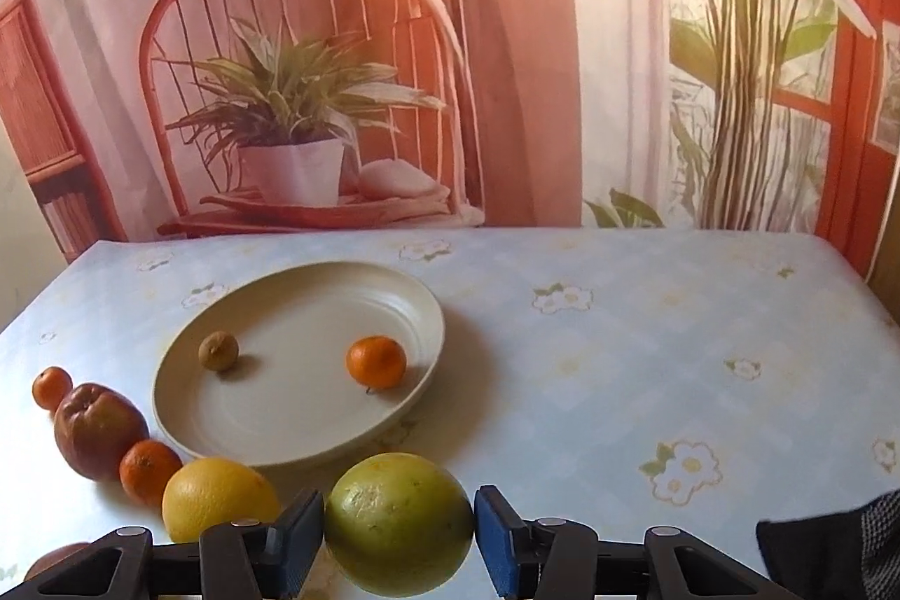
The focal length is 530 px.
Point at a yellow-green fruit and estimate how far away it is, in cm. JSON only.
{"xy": [398, 524], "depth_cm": 12.6}
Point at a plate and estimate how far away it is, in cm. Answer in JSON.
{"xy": [310, 279], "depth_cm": 40.2}
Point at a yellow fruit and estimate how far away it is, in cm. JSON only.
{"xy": [218, 500], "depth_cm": 21.9}
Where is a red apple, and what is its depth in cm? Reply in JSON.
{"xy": [99, 430], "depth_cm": 27.4}
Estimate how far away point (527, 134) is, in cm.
48.9
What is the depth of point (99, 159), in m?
0.62
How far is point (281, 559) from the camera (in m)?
0.09
